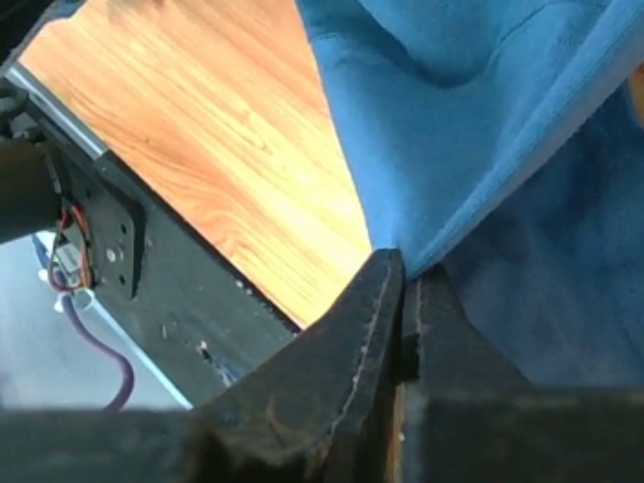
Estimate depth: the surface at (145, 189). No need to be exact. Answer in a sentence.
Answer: The camera is separated from the surface at (145, 189) by 47 centimeters.
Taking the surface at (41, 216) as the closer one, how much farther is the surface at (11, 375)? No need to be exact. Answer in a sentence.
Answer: The surface at (11, 375) sits deeper in the scene than the surface at (41, 216), by 27 centimeters.
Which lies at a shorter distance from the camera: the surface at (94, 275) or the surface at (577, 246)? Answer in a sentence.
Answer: In the comparison between the surface at (94, 275) and the surface at (577, 246), the closer to the camera is the surface at (577, 246).
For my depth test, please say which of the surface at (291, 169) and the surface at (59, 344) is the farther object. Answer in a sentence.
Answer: Checking the surface at (291, 169) against the surface at (59, 344), the farther from the camera turns out to be the surface at (59, 344).
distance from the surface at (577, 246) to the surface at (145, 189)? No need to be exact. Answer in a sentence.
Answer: The surface at (577, 246) and the surface at (145, 189) are 33 centimeters apart.
